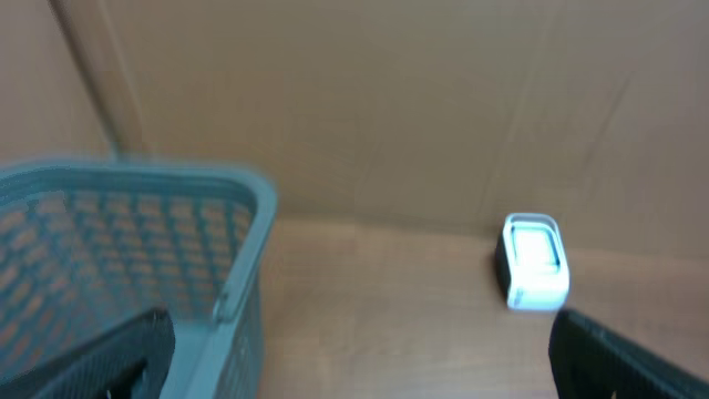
Along the gripper's pointing direction, the basket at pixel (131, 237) lies ahead of the fingertips by 27.5 centimetres.
Lining my fingers up with the basket takes a sideways move of 25.6 centimetres left.
